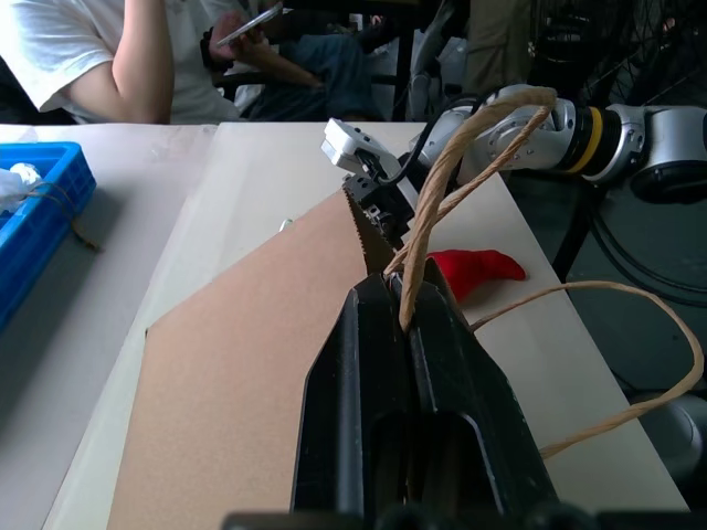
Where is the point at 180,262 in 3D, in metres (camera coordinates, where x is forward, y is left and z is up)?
(0.423, 0.168, 0.006)

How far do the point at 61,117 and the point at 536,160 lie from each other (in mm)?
810

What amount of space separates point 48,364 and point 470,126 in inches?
14.79

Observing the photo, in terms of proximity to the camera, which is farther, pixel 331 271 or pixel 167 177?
pixel 167 177

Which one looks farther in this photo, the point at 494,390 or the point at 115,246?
the point at 115,246

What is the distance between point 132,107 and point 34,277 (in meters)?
0.453

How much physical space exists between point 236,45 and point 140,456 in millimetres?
983

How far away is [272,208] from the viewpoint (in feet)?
1.606

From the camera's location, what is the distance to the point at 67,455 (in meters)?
0.284

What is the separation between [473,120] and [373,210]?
27.5cm

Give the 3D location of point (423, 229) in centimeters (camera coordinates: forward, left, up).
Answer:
(7.2, -1.2, 0.6)

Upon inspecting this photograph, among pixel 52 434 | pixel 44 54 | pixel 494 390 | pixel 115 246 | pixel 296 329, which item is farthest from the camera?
pixel 44 54

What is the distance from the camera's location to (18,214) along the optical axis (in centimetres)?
37.5

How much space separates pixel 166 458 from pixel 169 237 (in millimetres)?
343

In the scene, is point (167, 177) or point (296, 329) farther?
point (167, 177)

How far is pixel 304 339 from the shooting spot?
0.432 feet

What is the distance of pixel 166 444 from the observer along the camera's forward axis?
150mm

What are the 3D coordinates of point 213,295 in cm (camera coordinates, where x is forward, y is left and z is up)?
(19.1, 6.1, -1.2)

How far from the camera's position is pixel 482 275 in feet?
1.234

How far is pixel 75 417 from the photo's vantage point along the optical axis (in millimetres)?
303

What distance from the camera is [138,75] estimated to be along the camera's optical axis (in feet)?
2.353

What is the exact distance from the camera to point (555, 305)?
0.376 meters

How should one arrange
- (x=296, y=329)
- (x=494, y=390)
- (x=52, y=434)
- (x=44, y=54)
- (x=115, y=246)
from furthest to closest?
(x=44, y=54), (x=115, y=246), (x=52, y=434), (x=296, y=329), (x=494, y=390)
